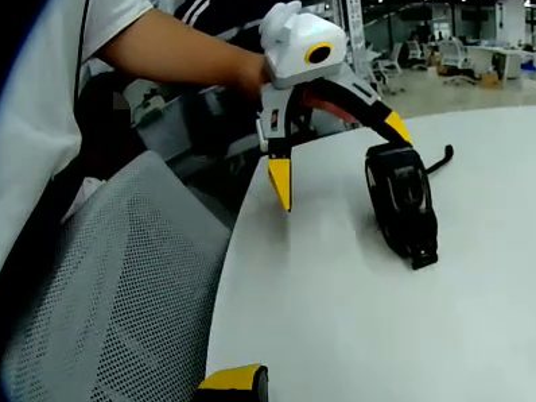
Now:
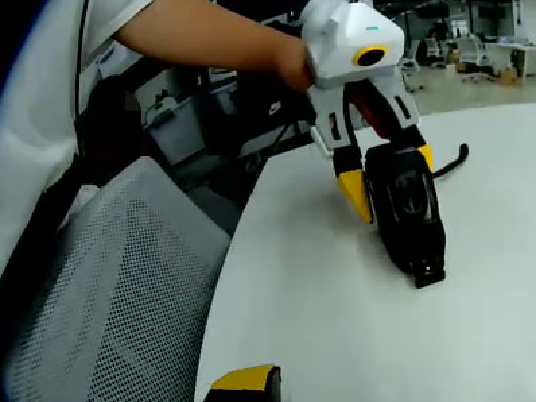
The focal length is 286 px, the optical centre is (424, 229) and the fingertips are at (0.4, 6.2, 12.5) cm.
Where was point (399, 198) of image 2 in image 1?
[399, 189]
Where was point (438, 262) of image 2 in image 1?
[431, 245]
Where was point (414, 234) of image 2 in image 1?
[410, 222]
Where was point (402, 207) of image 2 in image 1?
[401, 197]
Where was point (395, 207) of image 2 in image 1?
[395, 197]
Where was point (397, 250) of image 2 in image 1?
[396, 236]
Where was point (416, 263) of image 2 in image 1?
[412, 248]
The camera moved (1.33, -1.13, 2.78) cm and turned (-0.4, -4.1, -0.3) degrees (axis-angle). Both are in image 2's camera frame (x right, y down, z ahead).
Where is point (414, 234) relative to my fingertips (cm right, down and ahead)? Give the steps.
In image 1: (410, 222)
Lens distortion: small
With the camera's turn undone = (410, 222) rotated by (0.4, 4.1, 0.3) degrees = (431, 220)
Shift in x = 431 − 414 = 17 px
Pixels from centre = 431 − 424 = 7 px
Depth = (focal length × move right − pixels from centre × move ahead) / shift = (286 × 1.33 − 7 × 2.78) / 17 = (380.38 − 19.46) / 17 = 360.92 / 17 = 21.2 cm
Right of the camera = (x − centre x) × depth / focal length = (414 − 424) × 21.2 / 286 = -0.7 cm
Down from the camera = (y − centre y) × depth / focal length = (234 − 229) × 21.2 / 286 = 0.4 cm
Offset = (right, down, depth) − fingertips = (-0.7, 0.4, 21.2) − (0.4, 6.2, 12.5) = (-1.1, -5.8, 8.7) cm
If I closed now, would that point be between the fingertips? no
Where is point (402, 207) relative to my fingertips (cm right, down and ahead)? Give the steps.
In image 1: (401, 197)
Lens distortion: small
With the camera's turn undone = (401, 197) rotated by (0.4, 4.1, 0.3) degrees = (422, 195)
Shift in x = 422 − 402 = 20 px
Pixels from centre = 422 − 424 = -2 px
Depth = (focal length × move right − pixels from centre × move ahead) / shift = (286 × 1.33 − (-2) × 2.78) / 20 = (380.38 − (-5.56)) / 20 = 385.94 / 20 = 19.3 cm
Right of the camera = (x − centre x) × depth / focal length = (402 − 424) × 19.3 / 286 = -1.5 cm
Down from the camera = (y − centre y) × depth / focal length = (207 − 229) × 19.3 / 286 = -1.5 cm
Offset = (right, down, depth) − fingertips = (-1.5, -1.5, 19.3) − (0.4, 6.2, 12.5) = (-1.9, -7.7, 6.8) cm
If I closed now, would that point be between the fingertips? no
